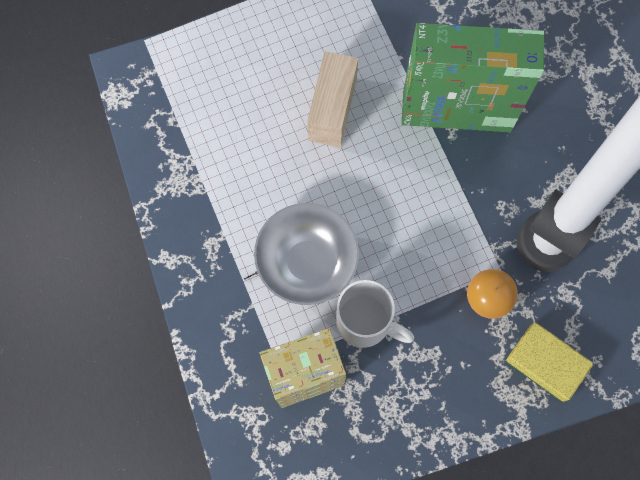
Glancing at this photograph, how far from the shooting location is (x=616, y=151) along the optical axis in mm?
1027

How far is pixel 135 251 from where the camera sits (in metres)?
2.016

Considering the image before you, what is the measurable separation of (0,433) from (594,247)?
1.263 m

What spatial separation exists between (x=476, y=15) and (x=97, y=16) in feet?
3.456

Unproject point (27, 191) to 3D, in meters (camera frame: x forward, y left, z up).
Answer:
(2.050, 0.640, 0.106)

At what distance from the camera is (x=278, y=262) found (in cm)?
133.1

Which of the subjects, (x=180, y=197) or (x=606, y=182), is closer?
(x=606, y=182)

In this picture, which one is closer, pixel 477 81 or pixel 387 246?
pixel 477 81

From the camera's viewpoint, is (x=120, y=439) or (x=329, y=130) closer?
(x=329, y=130)

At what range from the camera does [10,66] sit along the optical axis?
2122mm

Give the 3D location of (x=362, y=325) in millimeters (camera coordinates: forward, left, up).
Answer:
(1311, -60, -120)

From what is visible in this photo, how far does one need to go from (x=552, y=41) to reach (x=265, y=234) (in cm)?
53.0

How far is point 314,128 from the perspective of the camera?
4.350ft

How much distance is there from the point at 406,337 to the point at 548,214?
24.3 cm

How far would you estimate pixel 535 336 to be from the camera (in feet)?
4.177

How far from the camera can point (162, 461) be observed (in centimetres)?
190.9

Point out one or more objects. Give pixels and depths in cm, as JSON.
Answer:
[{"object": "block", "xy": [332, 99], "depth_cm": 131.4}, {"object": "sponge", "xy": [549, 362], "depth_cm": 126.5}]

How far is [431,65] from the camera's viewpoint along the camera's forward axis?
3.866 feet
